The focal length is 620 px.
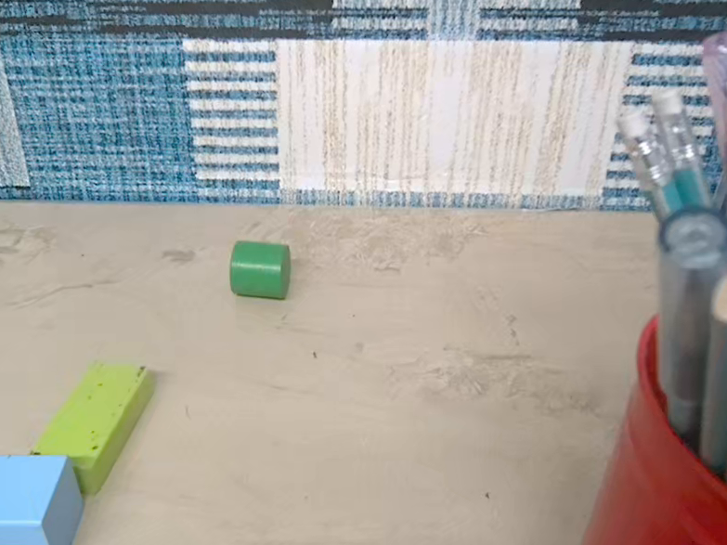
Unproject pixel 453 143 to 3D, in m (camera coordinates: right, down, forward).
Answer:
(0.067, -0.093, 0.491)

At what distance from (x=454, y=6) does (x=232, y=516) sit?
348mm

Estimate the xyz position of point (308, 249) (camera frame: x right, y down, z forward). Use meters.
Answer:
(-0.039, -0.015, 0.421)

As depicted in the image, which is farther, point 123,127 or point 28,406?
point 123,127

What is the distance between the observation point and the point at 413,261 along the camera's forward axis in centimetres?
41.4

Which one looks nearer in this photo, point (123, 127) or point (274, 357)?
point (274, 357)

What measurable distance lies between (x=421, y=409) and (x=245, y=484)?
0.300 ft

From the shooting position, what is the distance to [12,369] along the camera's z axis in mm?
314

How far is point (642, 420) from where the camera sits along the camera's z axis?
14.4 centimetres

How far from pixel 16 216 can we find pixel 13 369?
0.556 feet

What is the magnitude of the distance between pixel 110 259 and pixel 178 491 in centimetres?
19.2

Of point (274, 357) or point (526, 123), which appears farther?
point (526, 123)

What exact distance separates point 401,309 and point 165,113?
249 mm

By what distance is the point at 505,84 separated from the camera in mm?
470

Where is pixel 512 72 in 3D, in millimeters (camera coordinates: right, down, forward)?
(106, -135, 465)

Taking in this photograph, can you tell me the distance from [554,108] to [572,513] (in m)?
0.30

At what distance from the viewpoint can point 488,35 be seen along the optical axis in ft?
1.49

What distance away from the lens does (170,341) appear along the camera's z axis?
1.111ft

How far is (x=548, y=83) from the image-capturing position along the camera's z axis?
0.47 meters

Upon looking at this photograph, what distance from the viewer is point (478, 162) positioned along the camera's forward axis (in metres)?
0.50

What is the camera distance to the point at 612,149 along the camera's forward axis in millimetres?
493
